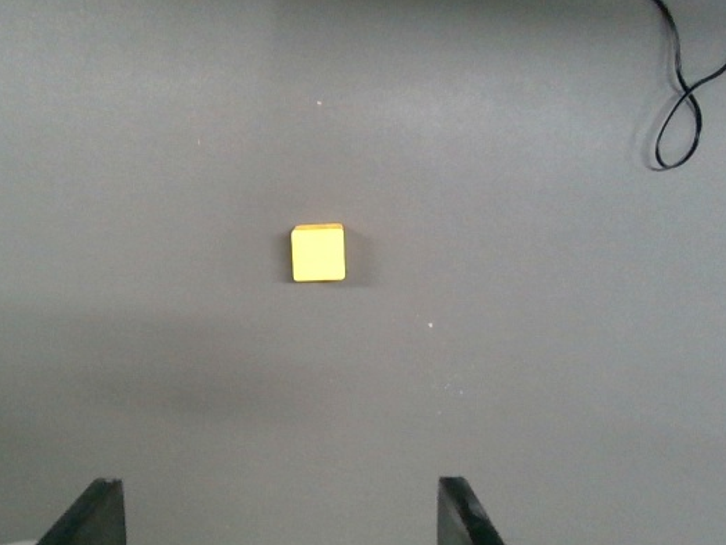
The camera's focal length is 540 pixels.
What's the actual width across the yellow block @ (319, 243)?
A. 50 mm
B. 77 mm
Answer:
A
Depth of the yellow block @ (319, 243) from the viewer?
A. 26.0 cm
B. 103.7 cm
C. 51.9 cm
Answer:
C
